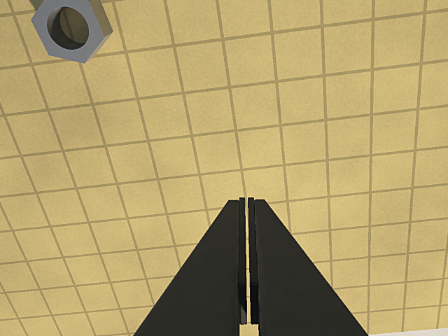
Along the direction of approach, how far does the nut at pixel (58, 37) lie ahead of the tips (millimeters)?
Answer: 41mm
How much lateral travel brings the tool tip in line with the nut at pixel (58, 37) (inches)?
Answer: 2.3in left
